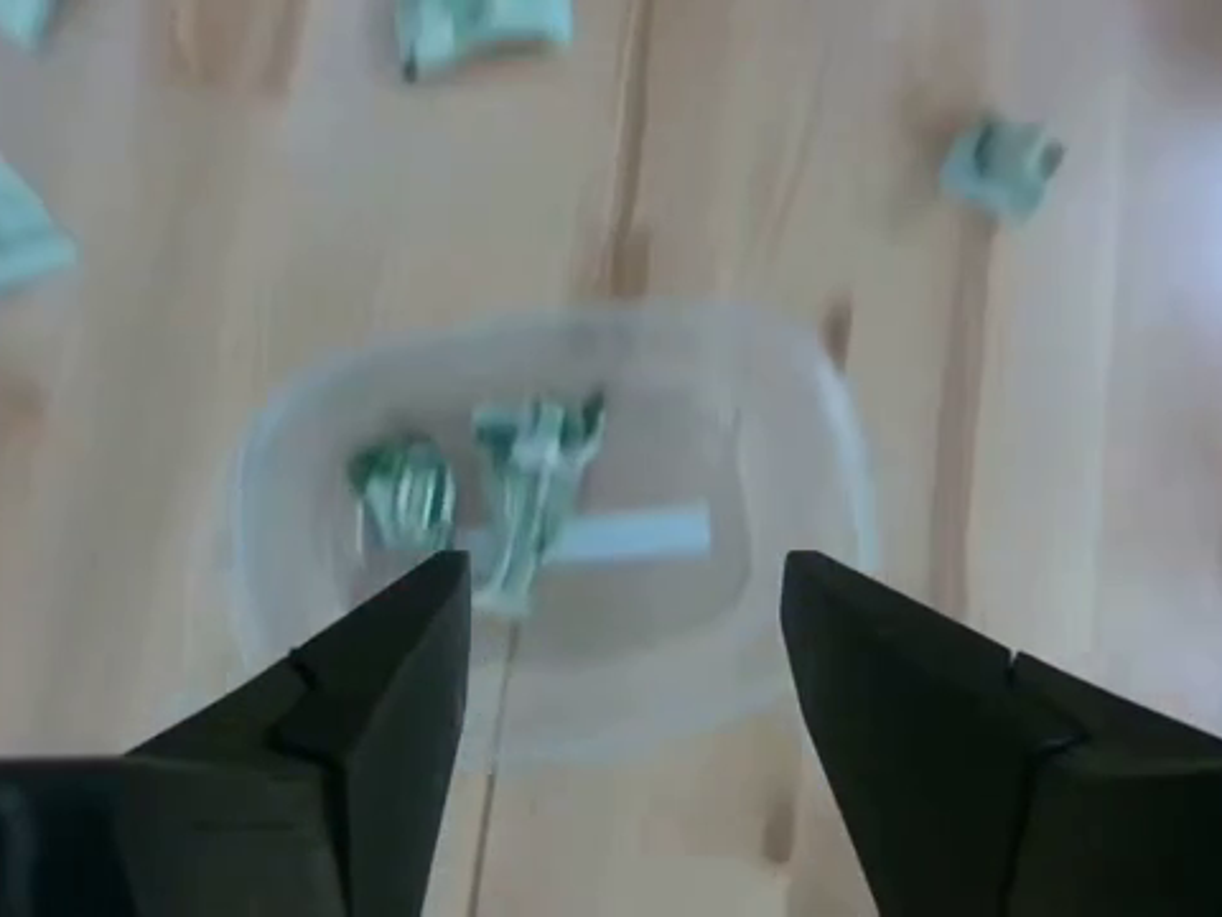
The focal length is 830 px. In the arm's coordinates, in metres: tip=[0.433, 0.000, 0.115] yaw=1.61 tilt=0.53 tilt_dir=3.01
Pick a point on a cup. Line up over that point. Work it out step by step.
Cup: pixel (637, 650)
Where the gripper would land: (566, 591)
Gap right in the image ≈ 0.020 m
Gap up in the image ≈ -0.016 m
Image right, in the arm's axes = (cos(yaw), sin(yaw)) = (cos(1.61), sin(1.61)) = (-0.039, 0.999)
Image up, in the arm's axes = (-sin(yaw), cos(yaw)) = (-0.999, -0.039)
Move = gap right * image right + gap up * image up = 0.020 * (-0.039, 0.999) + (-0.016) * (-0.999, -0.039) = (0.015, 0.021) m
Target = tip + move = (0.433, 0.000) + (0.015, 0.021) = (0.448, 0.021) m
Distance to move = sqrt(0.015^2 + 0.021^2) = 0.026 m
Lined up already (within 0.02 m)? 0.026 >= 0.02, so no
